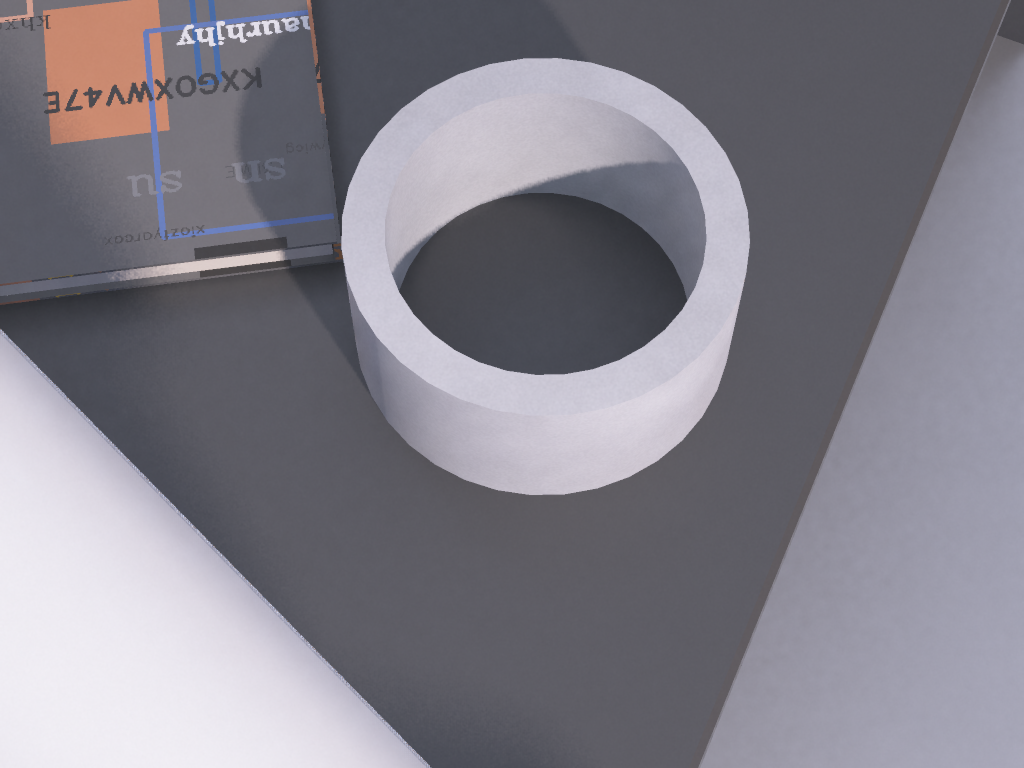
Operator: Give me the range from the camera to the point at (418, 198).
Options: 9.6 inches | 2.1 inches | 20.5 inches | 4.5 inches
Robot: 20.5 inches
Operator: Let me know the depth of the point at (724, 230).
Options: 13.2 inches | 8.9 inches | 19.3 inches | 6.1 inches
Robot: 19.3 inches
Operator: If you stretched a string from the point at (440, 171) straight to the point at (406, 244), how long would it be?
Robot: 0.9 inches
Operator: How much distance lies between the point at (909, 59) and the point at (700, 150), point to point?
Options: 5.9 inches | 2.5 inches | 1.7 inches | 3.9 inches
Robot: 3.9 inches
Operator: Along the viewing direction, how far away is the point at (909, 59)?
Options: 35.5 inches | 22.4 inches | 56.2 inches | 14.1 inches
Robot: 22.4 inches
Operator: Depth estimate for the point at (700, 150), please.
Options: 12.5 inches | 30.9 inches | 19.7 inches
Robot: 19.7 inches
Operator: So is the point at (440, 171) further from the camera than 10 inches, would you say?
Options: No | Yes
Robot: Yes
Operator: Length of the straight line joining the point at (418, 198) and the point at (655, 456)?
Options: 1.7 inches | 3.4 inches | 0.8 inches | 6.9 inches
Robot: 3.4 inches
